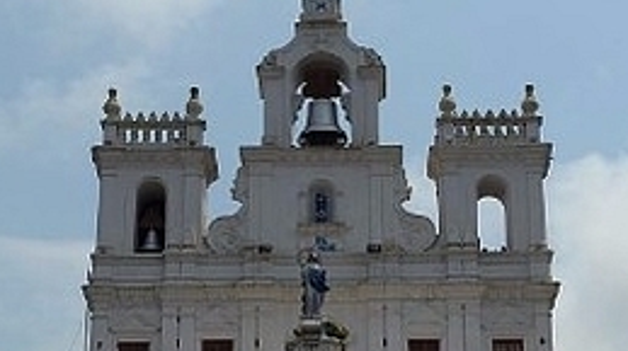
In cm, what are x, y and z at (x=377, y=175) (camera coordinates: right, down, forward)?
(180, 0, 4368)

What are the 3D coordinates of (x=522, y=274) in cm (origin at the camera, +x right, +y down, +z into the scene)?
(576, 275, 4206)

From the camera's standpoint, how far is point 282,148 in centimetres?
4386

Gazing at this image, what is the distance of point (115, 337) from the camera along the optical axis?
137ft

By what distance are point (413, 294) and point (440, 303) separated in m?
0.78

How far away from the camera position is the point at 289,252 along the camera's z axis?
140ft

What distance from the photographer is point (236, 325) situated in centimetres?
4174

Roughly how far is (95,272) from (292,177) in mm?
6208

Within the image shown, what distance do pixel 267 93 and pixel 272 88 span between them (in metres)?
0.21

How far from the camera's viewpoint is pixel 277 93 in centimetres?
4517

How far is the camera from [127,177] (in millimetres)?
43988

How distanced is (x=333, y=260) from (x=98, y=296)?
6.61 metres

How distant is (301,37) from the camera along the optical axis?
1804 inches

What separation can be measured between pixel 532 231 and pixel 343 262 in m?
5.43

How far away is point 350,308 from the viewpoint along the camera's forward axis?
42.0 m

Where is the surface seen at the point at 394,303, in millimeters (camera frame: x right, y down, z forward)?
(2201, 3532, 41784)

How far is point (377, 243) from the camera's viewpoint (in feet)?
140

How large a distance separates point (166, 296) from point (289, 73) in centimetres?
797
